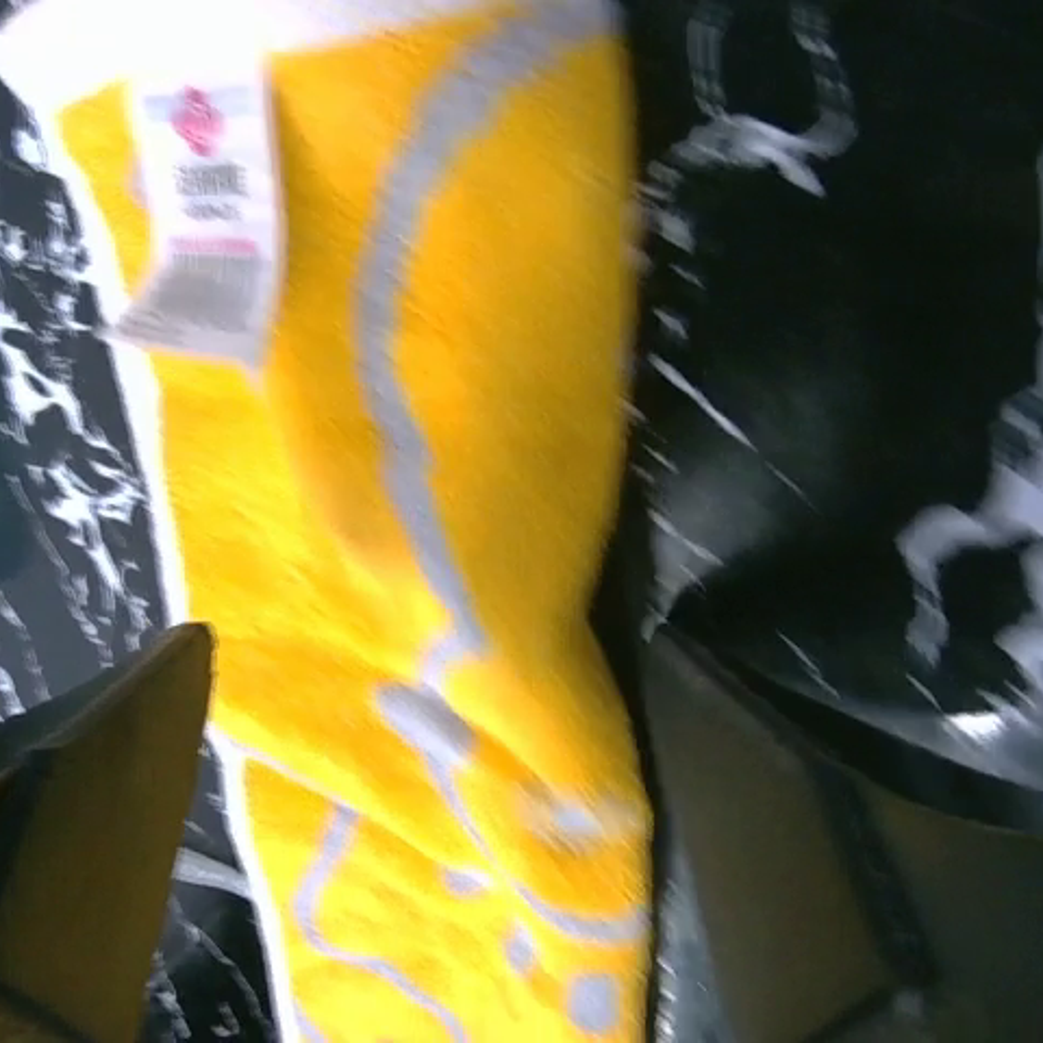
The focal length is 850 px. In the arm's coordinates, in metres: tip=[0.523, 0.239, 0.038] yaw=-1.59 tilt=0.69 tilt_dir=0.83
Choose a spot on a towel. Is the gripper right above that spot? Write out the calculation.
Towel: at (392, 498)
Where the gripper would land: (436, 632)
Error right in the picture ≈ -0.007 m
Error up in the picture ≈ 0.025 m
Picture right, in the arm's axes = (cos(yaw), sin(yaw)) = (cos(-1.59), sin(-1.59)) = (-0.019, -1.000)
Picture up, in the arm's axes = (-sin(yaw), cos(yaw)) = (1.000, -0.019)
Move = error right × picture right + error up × picture up = -0.007 × (-0.019, -1.000) + 0.025 × (1.000, -0.019) = (0.025, 0.007) m
Goal = tip + move = (0.523, 0.239) + (0.025, 0.007) = (0.548, 0.246) m
Length of the move = √(0.025² + 0.007²) = 0.026 m
Lined up (within 0.02 m)? 0.026 ≥ 0.02, so no
